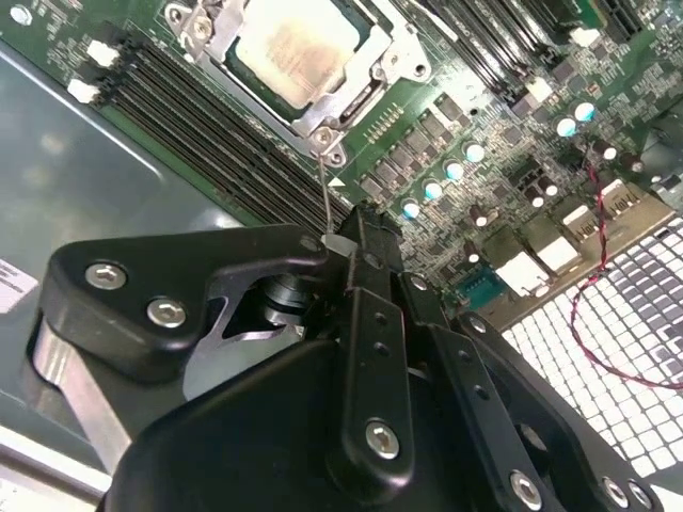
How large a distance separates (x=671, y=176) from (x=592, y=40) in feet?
0.233

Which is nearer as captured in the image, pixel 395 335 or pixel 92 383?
pixel 92 383

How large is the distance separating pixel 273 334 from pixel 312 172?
12.5 centimetres

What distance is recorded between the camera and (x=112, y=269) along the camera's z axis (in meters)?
0.071

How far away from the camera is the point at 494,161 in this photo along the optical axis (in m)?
0.208

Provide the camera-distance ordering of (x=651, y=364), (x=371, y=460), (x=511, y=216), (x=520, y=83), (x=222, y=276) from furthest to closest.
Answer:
(x=511, y=216) → (x=520, y=83) → (x=651, y=364) → (x=222, y=276) → (x=371, y=460)

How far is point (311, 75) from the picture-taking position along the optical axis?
0.606ft

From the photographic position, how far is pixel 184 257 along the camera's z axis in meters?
0.083

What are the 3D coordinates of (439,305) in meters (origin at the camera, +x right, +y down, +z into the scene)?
(0.027, 0.014, 0.117)

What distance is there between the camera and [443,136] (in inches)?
7.95

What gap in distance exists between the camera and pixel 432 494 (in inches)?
2.53

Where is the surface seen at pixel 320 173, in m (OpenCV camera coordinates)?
(-0.009, -0.040, 0.213)

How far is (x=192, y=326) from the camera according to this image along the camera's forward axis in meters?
0.070

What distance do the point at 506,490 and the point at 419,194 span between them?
17.0cm

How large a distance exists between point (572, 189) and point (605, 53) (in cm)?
6.2

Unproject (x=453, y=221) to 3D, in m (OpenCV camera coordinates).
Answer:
(0.060, -0.017, 0.225)

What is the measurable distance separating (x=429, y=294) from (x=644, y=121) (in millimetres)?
154

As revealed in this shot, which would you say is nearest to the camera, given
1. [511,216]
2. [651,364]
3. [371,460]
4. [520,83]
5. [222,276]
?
[371,460]

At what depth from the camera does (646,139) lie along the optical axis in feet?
0.649

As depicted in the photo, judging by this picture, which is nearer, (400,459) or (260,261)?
(400,459)

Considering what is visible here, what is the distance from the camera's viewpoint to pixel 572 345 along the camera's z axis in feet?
0.589

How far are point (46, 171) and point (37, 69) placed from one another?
0.051 meters

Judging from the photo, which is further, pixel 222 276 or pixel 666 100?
pixel 666 100
